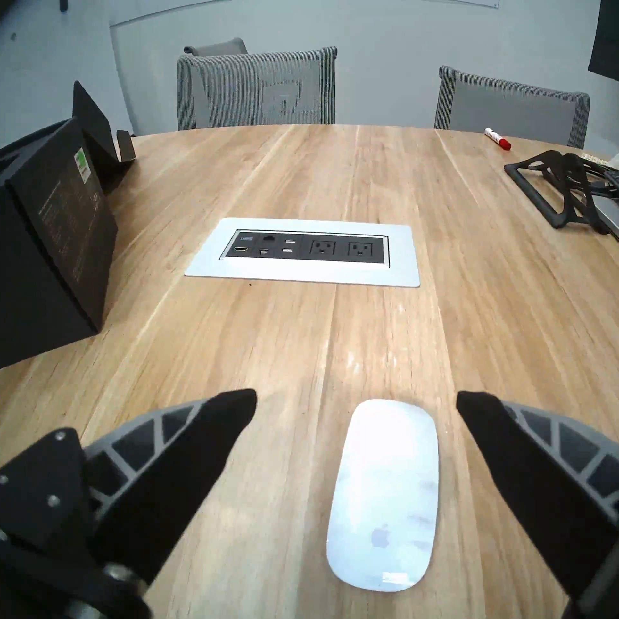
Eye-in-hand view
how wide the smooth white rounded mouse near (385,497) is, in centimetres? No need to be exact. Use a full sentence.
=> For the smooth white rounded mouse near (385,497), the width is 6 centimetres.
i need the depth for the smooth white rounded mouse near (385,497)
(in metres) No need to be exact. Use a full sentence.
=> From the viewpoint of this photo, the smooth white rounded mouse near (385,497) is 0.16 metres away.
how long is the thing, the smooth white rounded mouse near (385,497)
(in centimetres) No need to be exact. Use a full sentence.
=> The estimate for the length of the smooth white rounded mouse near (385,497) is 11 centimetres.
